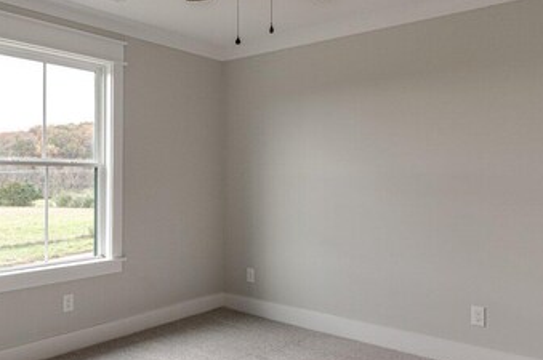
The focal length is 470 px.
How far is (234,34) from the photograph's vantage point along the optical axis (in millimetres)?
4117

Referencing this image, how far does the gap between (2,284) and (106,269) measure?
75 centimetres

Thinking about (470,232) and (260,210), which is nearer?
(470,232)

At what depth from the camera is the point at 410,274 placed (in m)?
3.45

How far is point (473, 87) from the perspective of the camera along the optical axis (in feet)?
10.4

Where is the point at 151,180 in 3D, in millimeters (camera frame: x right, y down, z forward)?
(-1022, -2, 3983)

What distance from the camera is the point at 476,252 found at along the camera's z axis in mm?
3170

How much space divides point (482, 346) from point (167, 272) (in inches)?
99.9

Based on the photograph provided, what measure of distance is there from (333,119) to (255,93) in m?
0.90

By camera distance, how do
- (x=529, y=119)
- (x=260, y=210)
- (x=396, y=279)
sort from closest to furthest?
(x=529, y=119) < (x=396, y=279) < (x=260, y=210)

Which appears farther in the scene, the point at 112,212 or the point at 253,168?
the point at 253,168

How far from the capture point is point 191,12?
11.6 ft

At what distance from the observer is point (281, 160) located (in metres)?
4.20

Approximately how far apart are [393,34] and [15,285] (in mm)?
3217

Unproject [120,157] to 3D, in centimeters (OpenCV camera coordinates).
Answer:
(-120, -18, 373)

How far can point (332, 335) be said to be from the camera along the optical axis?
3809mm

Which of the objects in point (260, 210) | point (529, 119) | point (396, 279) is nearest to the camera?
point (529, 119)

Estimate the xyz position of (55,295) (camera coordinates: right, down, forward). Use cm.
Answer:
(-155, 83, 338)

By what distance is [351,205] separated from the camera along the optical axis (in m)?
3.76

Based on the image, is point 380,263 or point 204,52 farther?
point 204,52

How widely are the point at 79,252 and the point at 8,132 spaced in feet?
3.40

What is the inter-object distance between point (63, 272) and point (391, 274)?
242 cm

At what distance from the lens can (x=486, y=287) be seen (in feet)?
10.3
